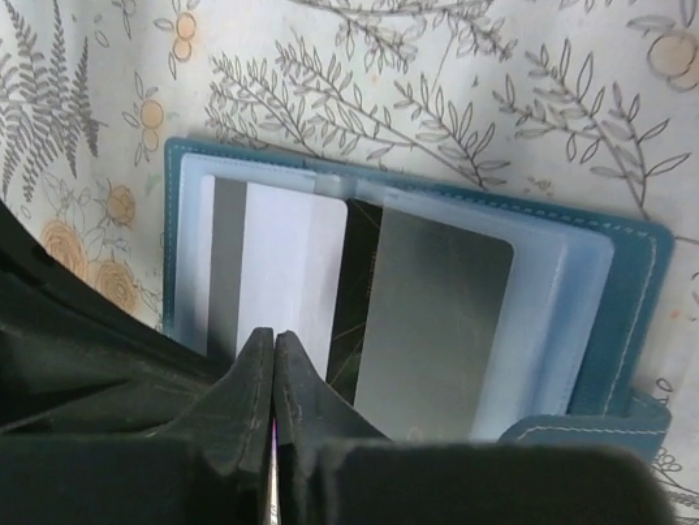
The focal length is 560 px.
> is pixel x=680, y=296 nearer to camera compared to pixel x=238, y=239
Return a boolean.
true
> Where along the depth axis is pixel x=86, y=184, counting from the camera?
It's about 243 millimetres away.
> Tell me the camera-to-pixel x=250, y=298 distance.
The camera is 193 millimetres from pixel x=250, y=298.
